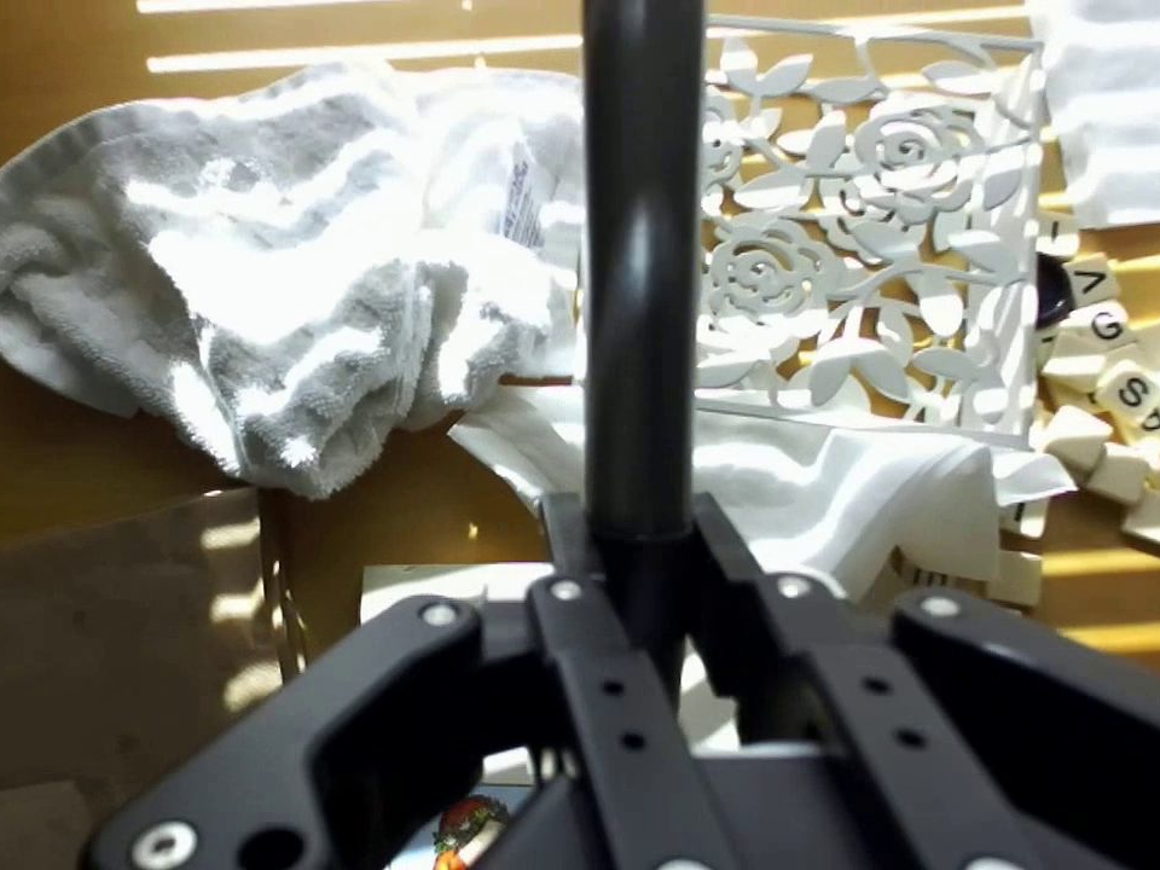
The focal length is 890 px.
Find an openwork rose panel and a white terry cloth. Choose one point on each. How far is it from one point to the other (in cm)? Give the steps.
Openwork rose panel: pixel (905, 152), depth ≈ 32.5 cm
White terry cloth: pixel (288, 267), depth ≈ 30.5 cm
Difference across the image ≈ 22.7 cm
Depth difference = 32.5 - 30.5 = 2.0 cm
Total distance = sqrt(difference across the image^2 + depth difference^2) = sqrt(22.7^2 + 2.0^2) = 22.8 cm
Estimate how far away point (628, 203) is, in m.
0.132
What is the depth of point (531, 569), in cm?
30.3
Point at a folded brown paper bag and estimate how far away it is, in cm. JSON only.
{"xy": [22, 677], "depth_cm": 31.8}
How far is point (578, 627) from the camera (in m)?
0.117
